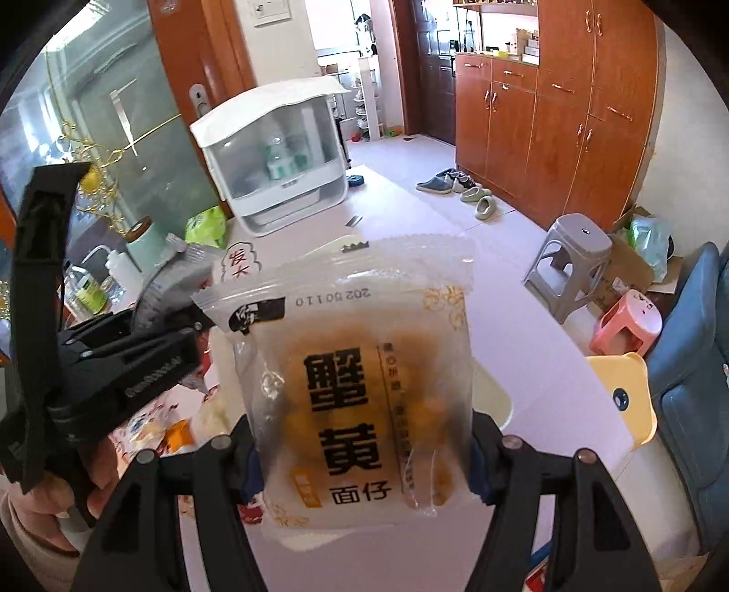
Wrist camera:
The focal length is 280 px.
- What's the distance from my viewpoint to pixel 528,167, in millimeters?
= 1368
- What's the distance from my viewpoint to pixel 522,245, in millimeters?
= 1458
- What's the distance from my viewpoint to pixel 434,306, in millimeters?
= 84
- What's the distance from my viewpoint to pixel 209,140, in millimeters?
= 353
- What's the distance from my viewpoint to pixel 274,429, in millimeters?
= 79
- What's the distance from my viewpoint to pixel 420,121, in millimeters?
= 2632
